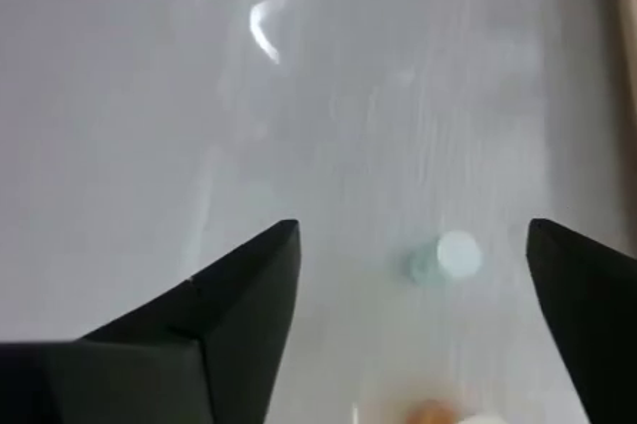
In the image, to point at the teal bottle at (444,259), up or down for the end effector?
A) up
B) down
-> B
Does the teal bottle at (444,259) lie left or right of the jaws?
A) left
B) right
-> B
how far forward along the gripper's axis is the teal bottle at (444,259) relative to the finger tips
A) 23.3 cm
B) 11.9 cm
-> B
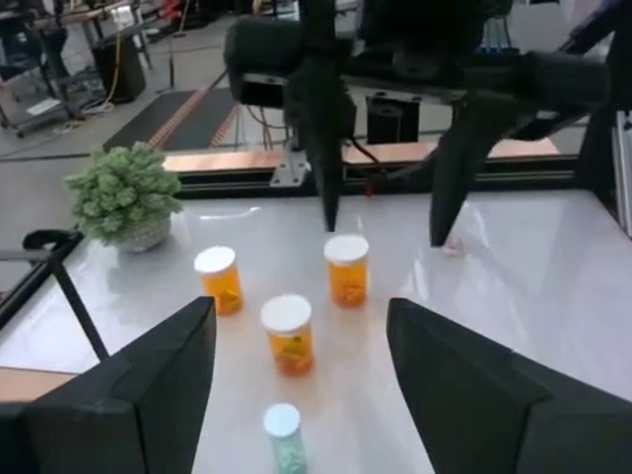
In the image, to point at the small teal bottle at (283,435), up or down for the end effector?
A) down
B) up
-> A
how far forward along the gripper's axis is the small teal bottle at (283,435) relative to the finger tips
A) 31.7 cm
B) 6.6 cm
C) 69.7 cm
D) 14.4 cm
-> D
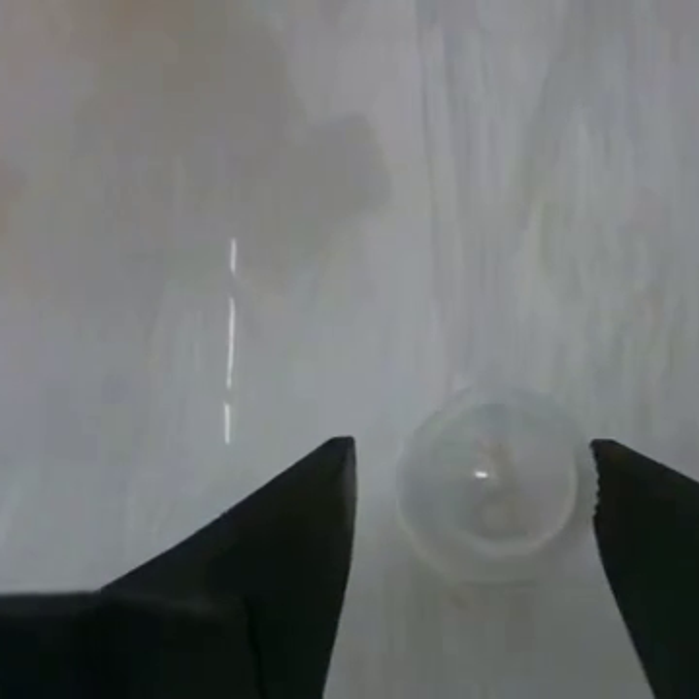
In the image, to point at the white medicine bottle, up or down for the end effector?
A) up
B) down
-> B
how far forward along the gripper's axis is the white medicine bottle relative to the finger tips
A) 12.3 cm
B) 25.0 cm
C) 6.1 cm
D) 50.5 cm
-> C
